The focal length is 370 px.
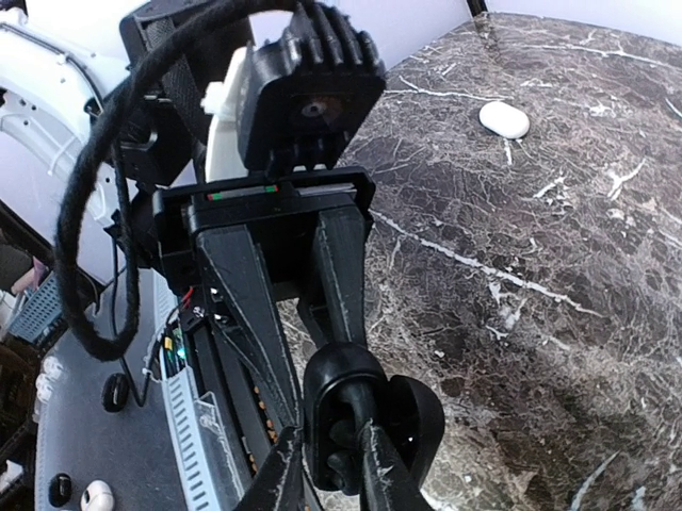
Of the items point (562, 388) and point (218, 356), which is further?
point (218, 356)

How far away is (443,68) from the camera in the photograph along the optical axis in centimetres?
52.1

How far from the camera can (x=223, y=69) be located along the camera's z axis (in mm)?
153

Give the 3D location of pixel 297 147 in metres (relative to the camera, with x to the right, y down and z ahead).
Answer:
(-0.010, -0.033, 0.107)

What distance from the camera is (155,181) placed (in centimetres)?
22.2

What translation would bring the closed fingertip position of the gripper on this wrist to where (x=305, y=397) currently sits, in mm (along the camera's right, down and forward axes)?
(-8, -7, 16)

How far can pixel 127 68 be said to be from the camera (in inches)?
8.25

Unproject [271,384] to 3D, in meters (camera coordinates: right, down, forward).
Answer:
(-0.021, 0.046, 0.124)

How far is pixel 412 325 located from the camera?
28.5 centimetres

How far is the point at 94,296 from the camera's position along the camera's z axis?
61.1 cm

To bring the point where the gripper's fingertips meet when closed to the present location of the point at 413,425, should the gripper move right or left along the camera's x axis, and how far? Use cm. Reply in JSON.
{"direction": "right", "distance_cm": 2.3}

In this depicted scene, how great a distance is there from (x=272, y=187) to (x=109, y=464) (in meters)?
0.42

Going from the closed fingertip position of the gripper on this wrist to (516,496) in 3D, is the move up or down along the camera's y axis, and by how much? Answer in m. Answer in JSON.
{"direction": "down", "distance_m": 0.096}

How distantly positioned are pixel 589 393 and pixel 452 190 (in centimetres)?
23.4

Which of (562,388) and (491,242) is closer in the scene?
(562,388)

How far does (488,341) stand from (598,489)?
0.13 m

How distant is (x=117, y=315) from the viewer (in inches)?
21.18

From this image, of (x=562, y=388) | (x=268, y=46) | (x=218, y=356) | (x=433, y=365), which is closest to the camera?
(x=268, y=46)

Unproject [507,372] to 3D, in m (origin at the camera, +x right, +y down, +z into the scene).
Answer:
(0.122, 0.080, 0.224)

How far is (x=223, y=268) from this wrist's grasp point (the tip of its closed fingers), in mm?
69

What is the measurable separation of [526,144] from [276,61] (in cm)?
35.0

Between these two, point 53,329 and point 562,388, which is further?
point 53,329

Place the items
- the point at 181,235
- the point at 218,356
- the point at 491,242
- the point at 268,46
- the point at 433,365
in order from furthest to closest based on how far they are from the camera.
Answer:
the point at 218,356 → the point at 491,242 → the point at 433,365 → the point at 181,235 → the point at 268,46

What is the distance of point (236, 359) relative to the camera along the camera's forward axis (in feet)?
1.16

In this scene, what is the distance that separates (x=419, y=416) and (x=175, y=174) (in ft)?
0.69

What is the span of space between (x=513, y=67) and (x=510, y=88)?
6.3cm

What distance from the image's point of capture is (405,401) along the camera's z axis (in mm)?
96
